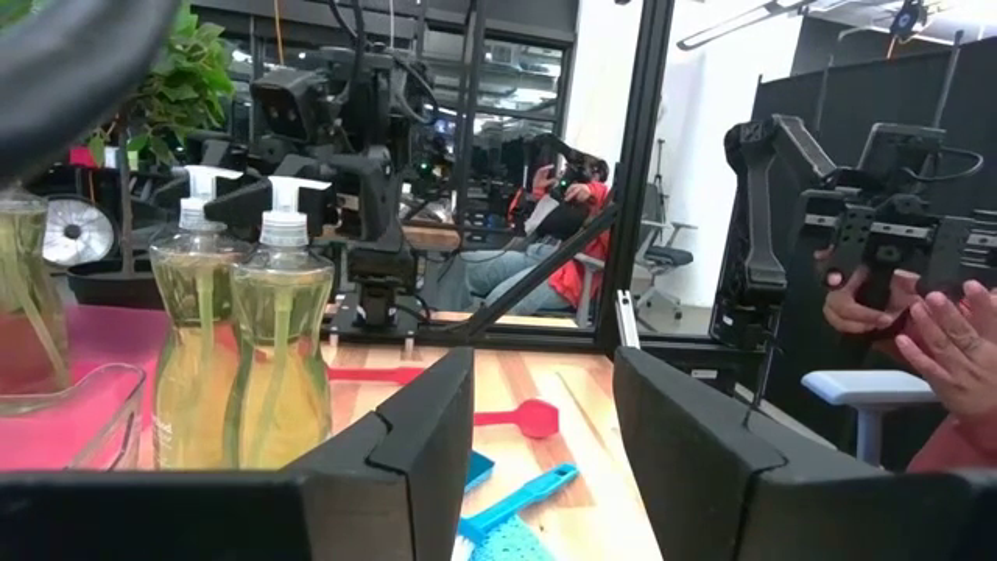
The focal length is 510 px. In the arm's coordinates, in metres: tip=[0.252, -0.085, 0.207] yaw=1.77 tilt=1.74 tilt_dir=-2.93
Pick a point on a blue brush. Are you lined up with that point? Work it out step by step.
Blue brush: pixel (546, 485)
Where the gripper would land if lowered straight down: below the picture
Gap right in the picture ≈ 0.044 m
Gap up in the picture ≈ 0.289 m
Picture right, in the arm's axes = (cos(yaw), sin(yaw)) = (cos(1.77), sin(1.77)) = (-0.198, 0.980)
Picture up, in the arm's axes = (-sin(yaw), cos(yaw)) = (-0.980, -0.198)
Move = gap right × picture right + gap up × picture up = 0.044 × (-0.198, 0.980) + 0.289 × (-0.980, -0.198) = (-0.292, -0.014) m
Goal = tip + move = (0.252, -0.085) + (-0.292, -0.014) = (-0.040, -0.099) m
Length of the move = √((-0.292)² + (-0.014)²) = 0.292 m
Lined up (within 0.02 m)? 0.292 ≥ 0.02, so no
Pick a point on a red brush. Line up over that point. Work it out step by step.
Red brush: pixel (535, 415)
Where the gripper would land if lowered straight down: below the picture
Gap right in the picture ≈ 0.040 m
Gap up in the picture ≈ 0.389 m
Picture right, in the arm's axes = (cos(yaw), sin(yaw)) = (cos(1.77), sin(1.77)) = (-0.198, 0.980)
Picture up, in the arm's axes = (-sin(yaw), cos(yaw)) = (-0.980, -0.198)
Move = gap right × picture right + gap up × picture up = 0.040 × (-0.198, 0.980) + 0.389 × (-0.980, -0.198) = (-0.389, -0.038) m
Goal = tip + move = (0.252, -0.085) + (-0.389, -0.038) = (-0.137, -0.123) m
Length of the move = √((-0.389)² + (-0.038)²) = 0.391 m
Lined up already (within 0.02 m)? 0.391 ≥ 0.02, so no
